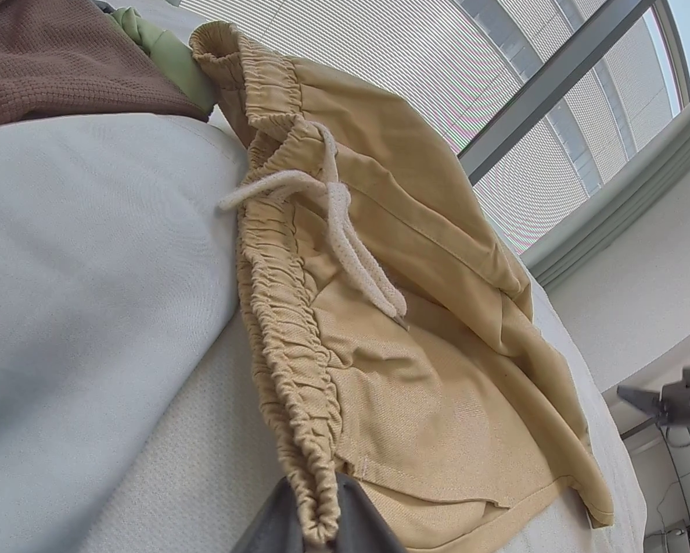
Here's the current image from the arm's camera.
the spot at pixel column 176, row 462 camera range - 7 cm.
the spot at pixel column 299, row 431 z-depth - 7 cm.
the spot at pixel column 550, row 260 distance to camera - 168 cm.
the spot at pixel column 547, row 547 depth - 14 cm.
depth of the spot at pixel column 213, row 329 - 10 cm.
the spot at pixel column 164, row 381 depth - 7 cm.
the spot at pixel column 491, row 278 observed depth - 18 cm.
Distance (the spot at pixel column 491, row 278, the spot at pixel column 176, row 462) - 18 cm.
